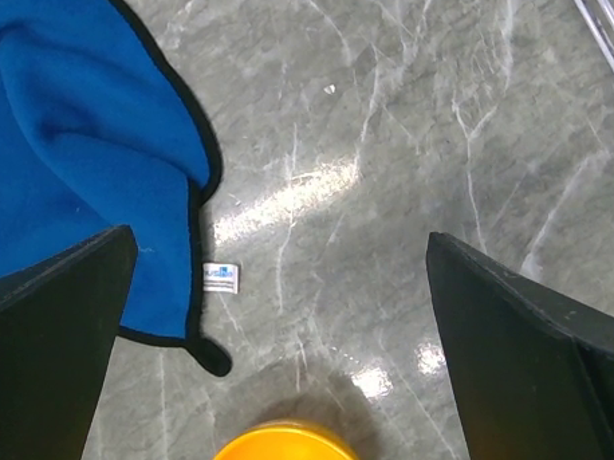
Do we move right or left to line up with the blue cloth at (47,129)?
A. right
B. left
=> B
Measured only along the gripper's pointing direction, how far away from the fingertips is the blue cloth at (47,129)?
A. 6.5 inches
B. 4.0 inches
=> A
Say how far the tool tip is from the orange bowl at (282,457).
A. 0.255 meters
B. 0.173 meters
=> A
